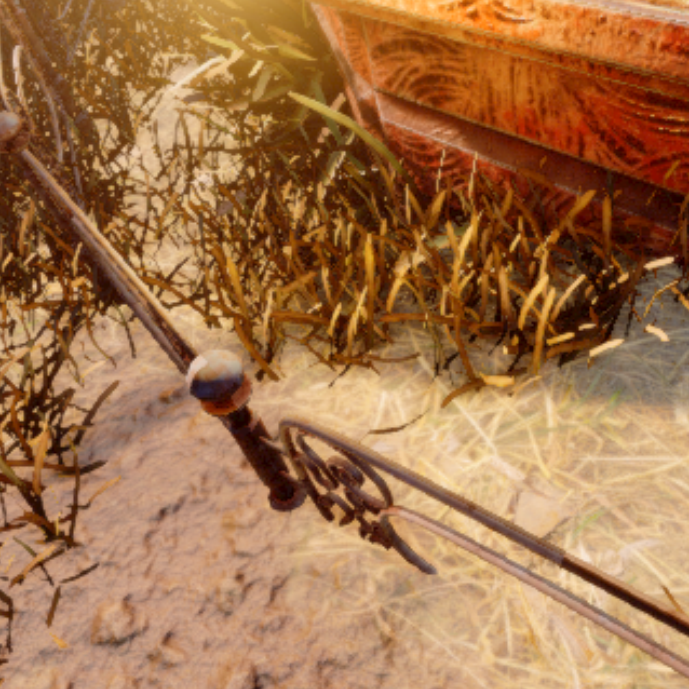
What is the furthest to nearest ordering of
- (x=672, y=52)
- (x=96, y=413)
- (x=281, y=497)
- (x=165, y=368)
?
1. (x=165, y=368)
2. (x=96, y=413)
3. (x=281, y=497)
4. (x=672, y=52)

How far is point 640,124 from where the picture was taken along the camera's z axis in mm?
2464

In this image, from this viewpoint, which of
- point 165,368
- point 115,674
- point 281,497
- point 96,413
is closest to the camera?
point 115,674

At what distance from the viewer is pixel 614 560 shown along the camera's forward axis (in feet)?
6.08

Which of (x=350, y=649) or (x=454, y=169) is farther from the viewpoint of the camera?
(x=454, y=169)

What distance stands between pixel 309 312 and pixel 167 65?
3.65 meters

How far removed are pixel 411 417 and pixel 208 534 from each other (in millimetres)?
840

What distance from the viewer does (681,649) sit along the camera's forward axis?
1.63m

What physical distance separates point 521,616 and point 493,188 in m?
1.77

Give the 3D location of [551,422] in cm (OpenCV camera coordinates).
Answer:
(67, 27, 230)

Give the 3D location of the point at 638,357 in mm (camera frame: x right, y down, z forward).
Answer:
(997, 59, 2434)

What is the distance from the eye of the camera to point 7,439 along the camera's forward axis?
2904 millimetres

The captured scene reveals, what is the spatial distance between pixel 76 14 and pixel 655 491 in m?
7.17

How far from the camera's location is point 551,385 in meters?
2.44

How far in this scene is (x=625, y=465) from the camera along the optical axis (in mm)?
2093

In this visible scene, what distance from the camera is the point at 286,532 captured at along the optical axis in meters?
2.24

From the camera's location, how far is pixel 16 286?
361 centimetres

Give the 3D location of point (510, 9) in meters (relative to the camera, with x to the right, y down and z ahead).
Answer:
(0.44, -0.89, 1.98)

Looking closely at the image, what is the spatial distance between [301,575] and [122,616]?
594mm

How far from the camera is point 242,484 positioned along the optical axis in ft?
8.25

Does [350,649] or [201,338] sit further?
[201,338]

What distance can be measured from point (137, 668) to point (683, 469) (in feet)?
5.57

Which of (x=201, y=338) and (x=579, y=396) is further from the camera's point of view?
(x=201, y=338)
